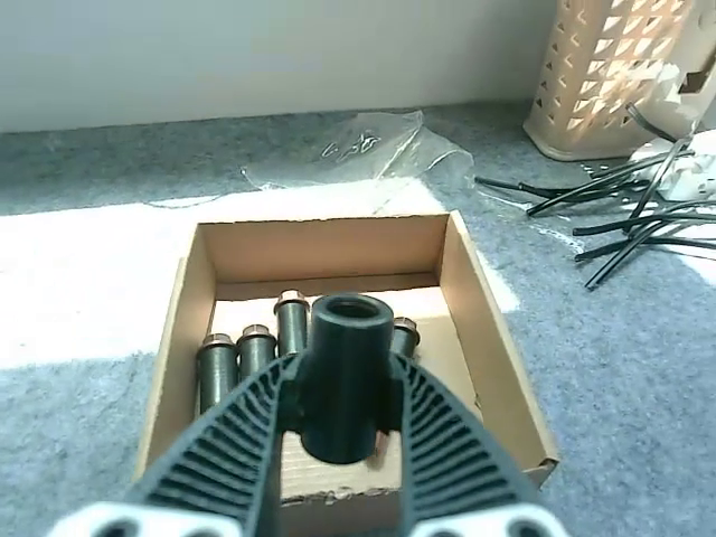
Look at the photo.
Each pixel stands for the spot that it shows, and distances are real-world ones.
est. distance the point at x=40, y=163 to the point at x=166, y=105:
110 millimeters.
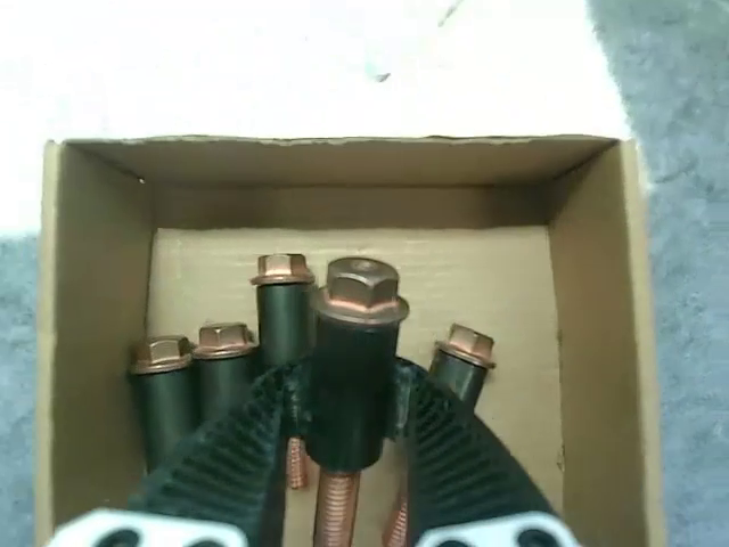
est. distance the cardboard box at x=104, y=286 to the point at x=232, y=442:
78 millimeters.
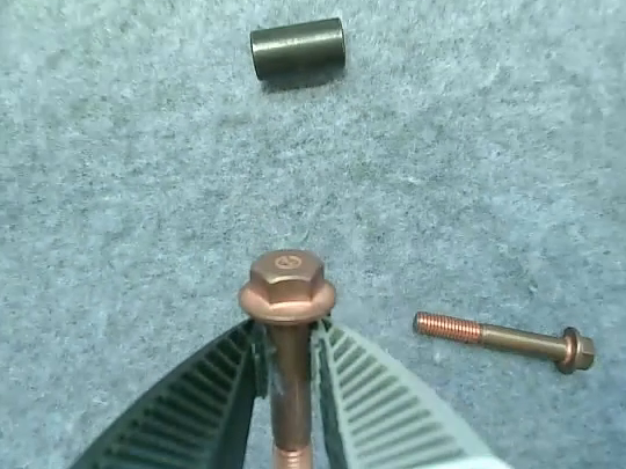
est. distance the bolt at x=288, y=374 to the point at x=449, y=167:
132 millimeters.
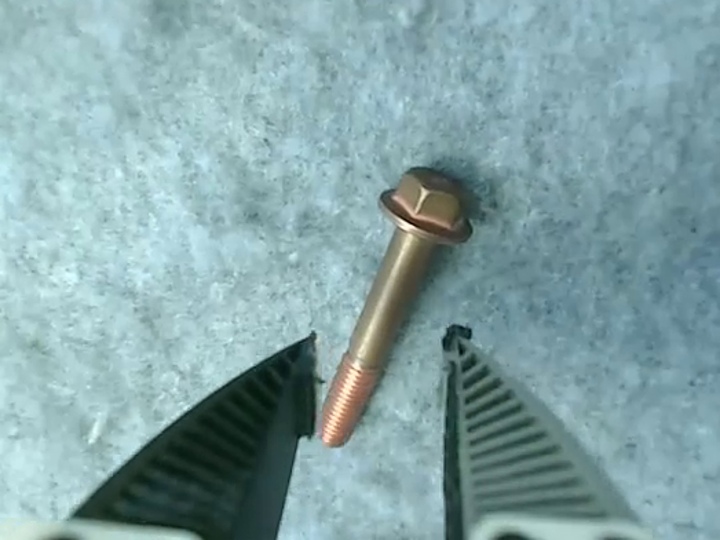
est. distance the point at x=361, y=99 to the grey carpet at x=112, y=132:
57 millimeters.
